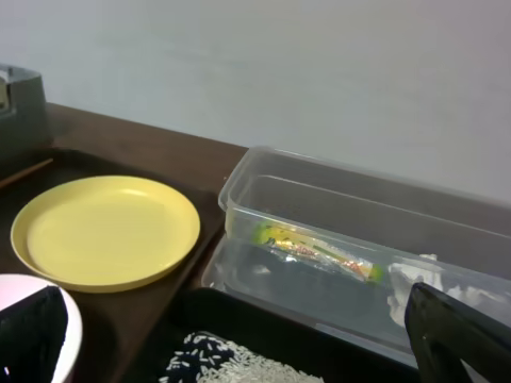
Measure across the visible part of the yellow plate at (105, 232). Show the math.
True span ≈ 18.1 cm
Edge pixels: (11, 234), (198, 234)
Apparent span = 198 − 11 = 187 px
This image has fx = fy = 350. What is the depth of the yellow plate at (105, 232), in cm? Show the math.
Depth = focal length × true span ÷ apparent span = 350 × 18.1 ÷ 187 = 33.9 cm
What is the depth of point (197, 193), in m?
0.466
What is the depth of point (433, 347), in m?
0.079
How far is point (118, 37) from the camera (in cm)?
60.9
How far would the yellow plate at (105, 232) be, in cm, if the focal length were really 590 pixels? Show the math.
Depth = focal length × true span ÷ apparent span = 590 × 18.1 ÷ 187 = 57.1 cm
